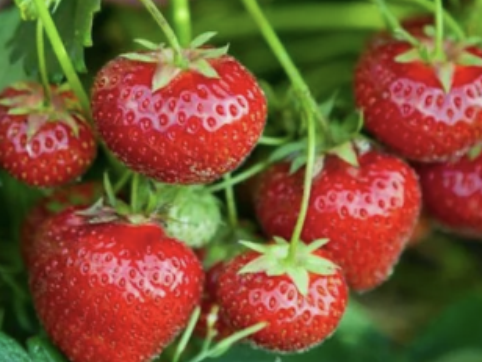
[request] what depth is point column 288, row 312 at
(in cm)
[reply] It's roughly 35.0 centimetres from the lens.
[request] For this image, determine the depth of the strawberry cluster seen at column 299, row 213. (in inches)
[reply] 14.0 inches or so.
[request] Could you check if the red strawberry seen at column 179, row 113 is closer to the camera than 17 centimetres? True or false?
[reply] False.
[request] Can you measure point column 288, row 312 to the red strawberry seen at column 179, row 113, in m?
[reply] It comes to 0.043 metres.
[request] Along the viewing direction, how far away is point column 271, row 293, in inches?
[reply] The camera is 13.8 inches from point column 271, row 293.
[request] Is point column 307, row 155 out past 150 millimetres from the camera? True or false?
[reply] True.
